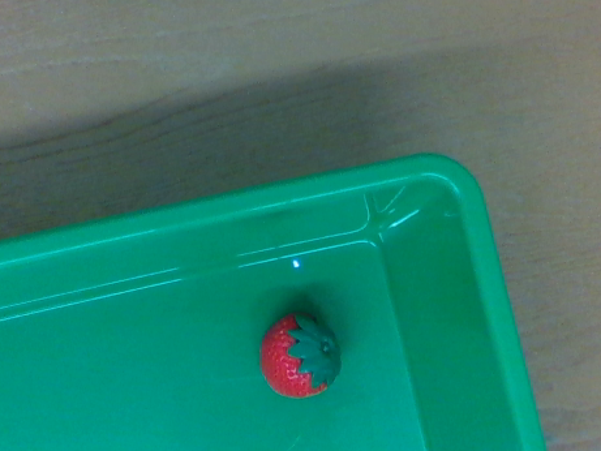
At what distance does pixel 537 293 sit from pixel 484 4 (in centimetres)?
17.8

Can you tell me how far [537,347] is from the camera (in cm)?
47.9

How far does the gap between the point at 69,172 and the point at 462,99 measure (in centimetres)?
23.7

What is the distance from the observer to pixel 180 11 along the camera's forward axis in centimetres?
47.3

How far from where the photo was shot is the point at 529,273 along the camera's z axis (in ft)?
1.575

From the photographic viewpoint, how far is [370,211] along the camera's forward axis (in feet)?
1.397

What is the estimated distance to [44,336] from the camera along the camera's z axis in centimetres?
45.7

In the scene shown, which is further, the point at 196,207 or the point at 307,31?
the point at 307,31

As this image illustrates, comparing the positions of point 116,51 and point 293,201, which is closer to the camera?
point 293,201

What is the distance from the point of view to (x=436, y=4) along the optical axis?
18.92 inches

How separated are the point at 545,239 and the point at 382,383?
13.1 centimetres

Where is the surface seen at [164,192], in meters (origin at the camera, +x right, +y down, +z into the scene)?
(-0.080, -0.020, 0.469)

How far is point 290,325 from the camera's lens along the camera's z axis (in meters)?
0.434

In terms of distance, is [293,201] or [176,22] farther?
[176,22]

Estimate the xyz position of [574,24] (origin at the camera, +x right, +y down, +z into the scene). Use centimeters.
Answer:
(16.6, -12.3, 48.5)

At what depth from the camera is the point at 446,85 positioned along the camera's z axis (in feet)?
1.573

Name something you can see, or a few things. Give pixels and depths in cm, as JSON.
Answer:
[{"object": "small red strawberry", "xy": [299, 356], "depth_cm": 42.3}, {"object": "pale wood-grain tabletop", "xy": [270, 8], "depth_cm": 47.5}]

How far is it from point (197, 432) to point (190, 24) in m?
0.239
